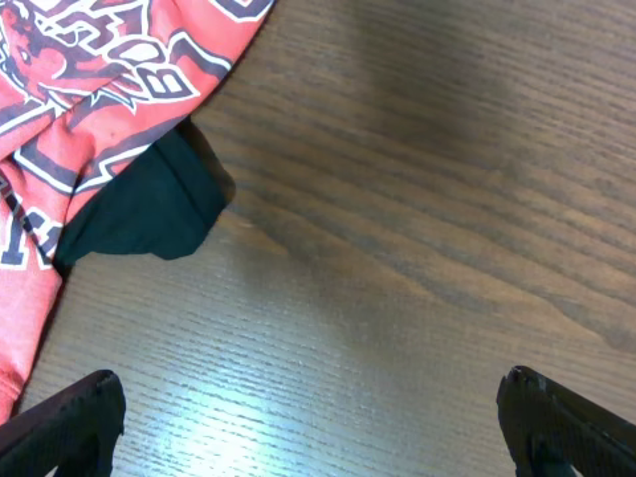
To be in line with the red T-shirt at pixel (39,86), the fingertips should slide 11.9 centimetres left.
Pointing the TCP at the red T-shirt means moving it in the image up.
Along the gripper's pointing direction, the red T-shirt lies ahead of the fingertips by 12.5 centimetres.
